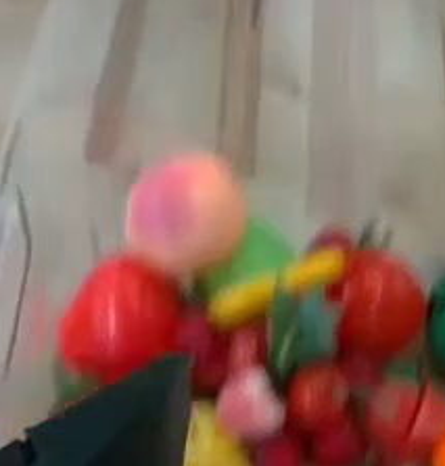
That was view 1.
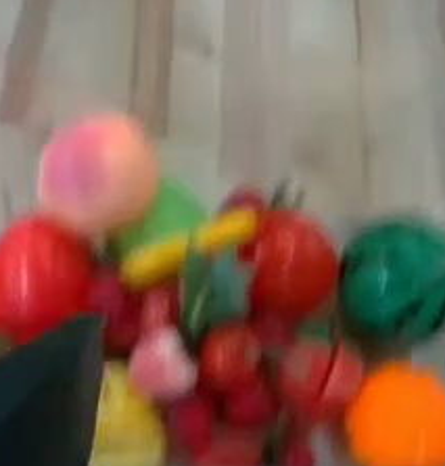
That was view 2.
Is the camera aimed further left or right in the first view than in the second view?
Left.
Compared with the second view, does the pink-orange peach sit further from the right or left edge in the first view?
Left.
